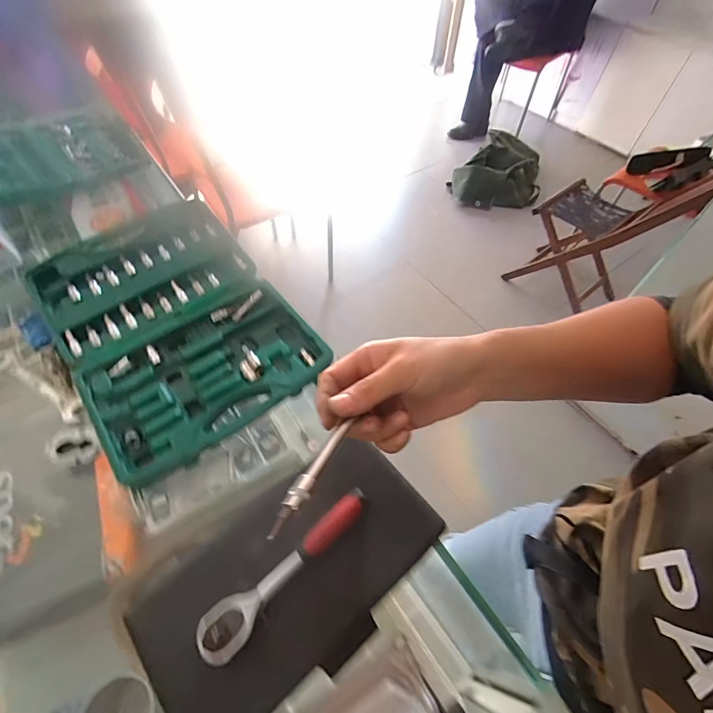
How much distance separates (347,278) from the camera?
6.751 feet

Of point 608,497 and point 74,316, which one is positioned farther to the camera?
point 74,316

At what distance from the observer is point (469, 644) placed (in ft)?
1.543

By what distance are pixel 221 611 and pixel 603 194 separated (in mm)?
1944

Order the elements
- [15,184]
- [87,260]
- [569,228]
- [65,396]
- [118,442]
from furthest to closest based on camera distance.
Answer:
[569,228] → [15,184] → [87,260] → [65,396] → [118,442]

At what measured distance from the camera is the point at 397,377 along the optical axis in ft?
0.796

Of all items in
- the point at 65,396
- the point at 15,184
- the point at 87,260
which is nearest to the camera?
the point at 65,396

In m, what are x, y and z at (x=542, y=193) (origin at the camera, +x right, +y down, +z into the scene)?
(1.065, -0.931, 2.190)

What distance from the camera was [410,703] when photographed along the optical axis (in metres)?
0.266

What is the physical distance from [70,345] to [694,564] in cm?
55.3

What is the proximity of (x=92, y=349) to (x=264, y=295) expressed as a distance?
0.200 m

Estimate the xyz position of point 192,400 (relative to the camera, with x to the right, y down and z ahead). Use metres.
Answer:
(-0.178, 0.047, 0.417)

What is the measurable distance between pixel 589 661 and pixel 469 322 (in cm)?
192.7

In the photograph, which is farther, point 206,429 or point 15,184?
point 15,184

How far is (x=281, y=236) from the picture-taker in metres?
1.826

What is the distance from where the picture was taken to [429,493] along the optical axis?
119.8cm

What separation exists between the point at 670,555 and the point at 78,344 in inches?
21.32

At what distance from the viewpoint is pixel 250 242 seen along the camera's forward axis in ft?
6.157

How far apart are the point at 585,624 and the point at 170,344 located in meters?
0.489

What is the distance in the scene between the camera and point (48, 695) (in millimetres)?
495

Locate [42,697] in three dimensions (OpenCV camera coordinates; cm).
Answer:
(-40.4, 43.8, 49.2)

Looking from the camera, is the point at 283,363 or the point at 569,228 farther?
the point at 569,228

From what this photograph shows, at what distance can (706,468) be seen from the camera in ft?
0.635
